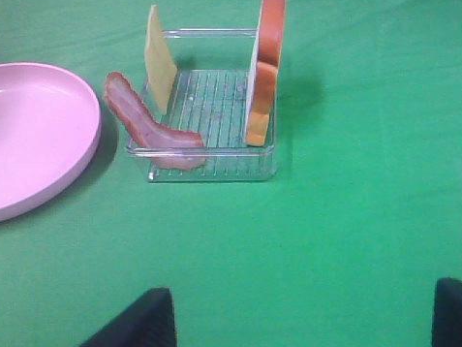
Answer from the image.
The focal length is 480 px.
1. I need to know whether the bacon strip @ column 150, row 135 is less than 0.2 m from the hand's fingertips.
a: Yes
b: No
b
